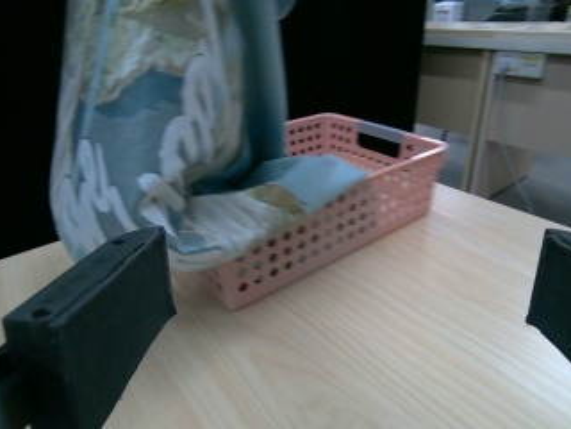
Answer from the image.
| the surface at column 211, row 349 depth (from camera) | 294 mm |
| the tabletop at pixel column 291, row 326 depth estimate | 307 mm |
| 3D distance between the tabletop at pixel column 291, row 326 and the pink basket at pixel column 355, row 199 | 127 mm |
